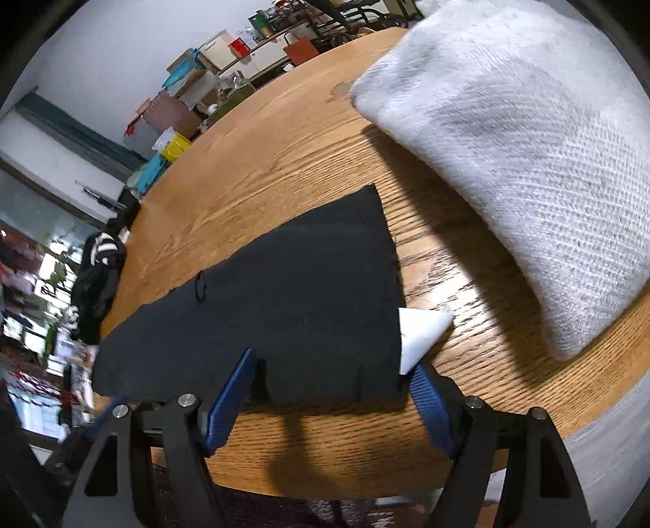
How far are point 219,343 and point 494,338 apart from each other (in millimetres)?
169

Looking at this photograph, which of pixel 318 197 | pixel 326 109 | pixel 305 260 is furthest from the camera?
pixel 326 109

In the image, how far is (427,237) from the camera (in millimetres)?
136

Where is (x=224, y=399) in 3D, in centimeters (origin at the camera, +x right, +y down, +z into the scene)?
(-3.5, 4.1, 7.3)

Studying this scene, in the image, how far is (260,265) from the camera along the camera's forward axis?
0.17 m

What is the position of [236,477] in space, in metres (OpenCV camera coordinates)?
(-0.069, 0.152, 0.135)

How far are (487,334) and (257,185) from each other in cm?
25.0

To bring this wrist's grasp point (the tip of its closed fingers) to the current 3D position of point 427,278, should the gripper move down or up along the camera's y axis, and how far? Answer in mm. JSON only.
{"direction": "up", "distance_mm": 38}

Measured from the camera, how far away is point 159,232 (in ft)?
1.23

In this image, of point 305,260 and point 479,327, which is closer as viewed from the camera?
point 479,327

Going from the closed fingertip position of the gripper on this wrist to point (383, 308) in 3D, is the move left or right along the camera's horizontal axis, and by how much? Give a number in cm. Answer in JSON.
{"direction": "right", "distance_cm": 2.6}

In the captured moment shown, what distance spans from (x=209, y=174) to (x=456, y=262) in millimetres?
381

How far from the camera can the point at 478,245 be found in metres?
0.12

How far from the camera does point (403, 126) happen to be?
10.7cm

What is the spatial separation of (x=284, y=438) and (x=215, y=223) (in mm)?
238

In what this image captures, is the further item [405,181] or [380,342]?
[405,181]

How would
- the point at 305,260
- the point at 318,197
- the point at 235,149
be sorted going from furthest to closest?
the point at 235,149 > the point at 318,197 > the point at 305,260

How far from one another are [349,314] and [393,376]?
0.04m

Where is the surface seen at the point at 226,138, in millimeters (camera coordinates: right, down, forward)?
(-190, -270, 385)

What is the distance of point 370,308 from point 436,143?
8.6 centimetres

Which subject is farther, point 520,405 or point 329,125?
point 329,125

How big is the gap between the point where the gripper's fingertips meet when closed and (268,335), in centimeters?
3.7

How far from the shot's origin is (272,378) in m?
0.12

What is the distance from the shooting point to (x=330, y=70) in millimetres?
310

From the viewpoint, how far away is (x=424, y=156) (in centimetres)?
10.2

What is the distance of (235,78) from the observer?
4.607 ft

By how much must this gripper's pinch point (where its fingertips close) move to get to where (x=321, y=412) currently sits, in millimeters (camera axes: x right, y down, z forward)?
(-4, 40, 0)
